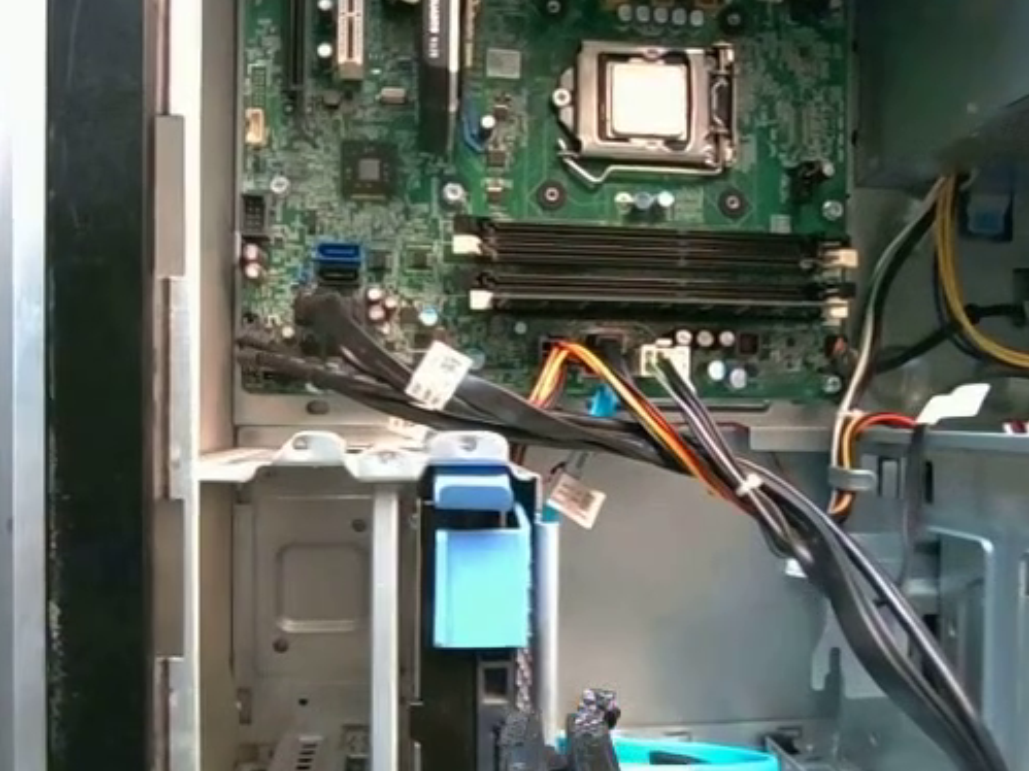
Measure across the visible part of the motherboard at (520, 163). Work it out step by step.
Physical size ≈ 24.3 cm
Edges: (242, 163), (846, 163)
Size in the image = 846 - 242 = 604 px
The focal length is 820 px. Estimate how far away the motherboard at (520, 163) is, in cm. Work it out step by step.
Depth = focal length · physical size / size in the image = 820 · 24.3 / 604 = 33.0 cm
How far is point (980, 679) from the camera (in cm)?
27.4
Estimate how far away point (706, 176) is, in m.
0.330
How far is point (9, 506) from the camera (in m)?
0.316
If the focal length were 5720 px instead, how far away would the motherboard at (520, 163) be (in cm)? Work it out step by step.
Depth = focal length · physical size / size in the image = 5720 · 24.3 / 604 = 230.1 cm
